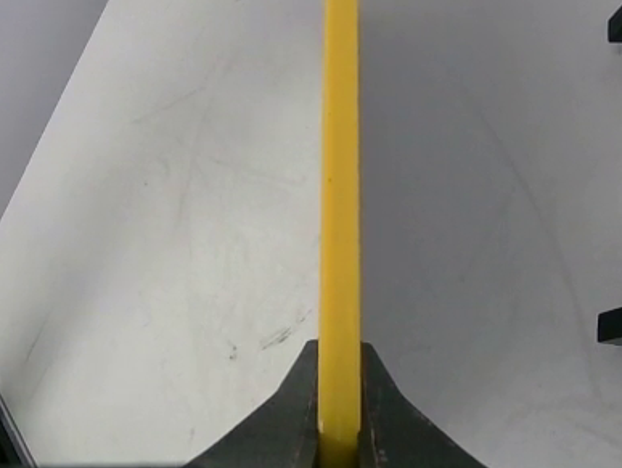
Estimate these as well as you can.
[INFO] depth to point 222,430: 41.3 cm.
[INFO] point 190,76 depth (from camera): 58.0 cm.
[INFO] point 7,42 depth (from camera): 76.2 cm.
[INFO] farther of point 204,106 and point 81,31: Point 81,31.
[INFO] point 294,124 z distance from camera: 46.4 cm.
[INFO] point 478,280 distance from viewpoint: 32.5 cm.
